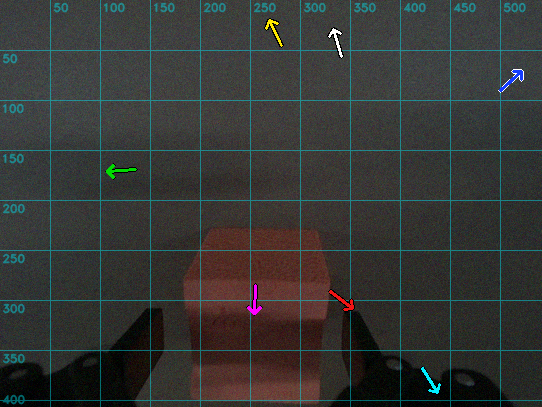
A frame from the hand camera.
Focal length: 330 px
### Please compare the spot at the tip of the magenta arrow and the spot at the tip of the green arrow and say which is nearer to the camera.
The spot at the tip of the magenta arrow is nearer the lens.

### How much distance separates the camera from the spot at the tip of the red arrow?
Close to 19.7 cm.

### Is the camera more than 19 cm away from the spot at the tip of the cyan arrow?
no

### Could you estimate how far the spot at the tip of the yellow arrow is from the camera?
About 15.4 cm.

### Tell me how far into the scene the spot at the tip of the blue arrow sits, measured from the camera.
Looks like 15.8 cm.

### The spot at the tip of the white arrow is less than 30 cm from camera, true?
yes

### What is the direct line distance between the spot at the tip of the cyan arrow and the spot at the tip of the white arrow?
Roughly 15.3 cm.

